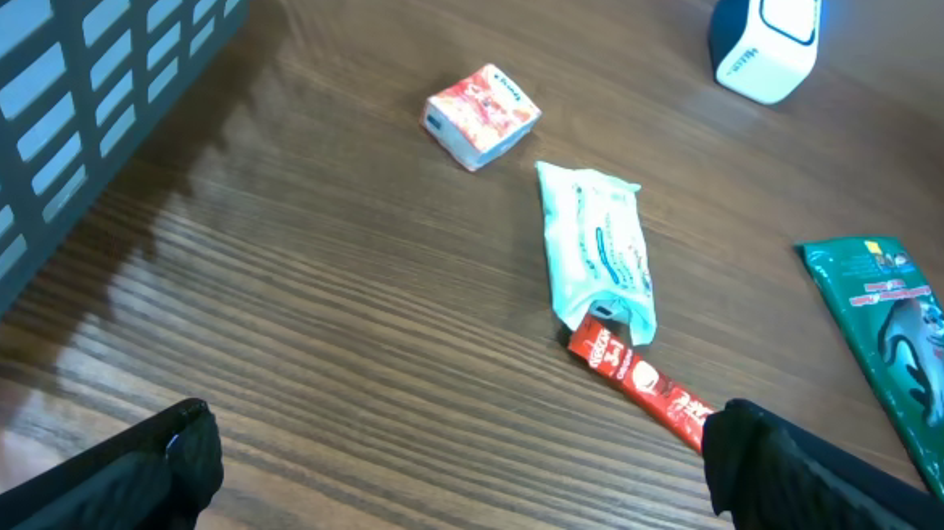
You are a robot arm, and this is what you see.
[request] Along the tool's pointing axis, how far past the tip is the packet near (592,224)?
[reply] 24cm.
[request] Can you see if the packet near (592,224) is left of the fingertips?
[reply] Nope.
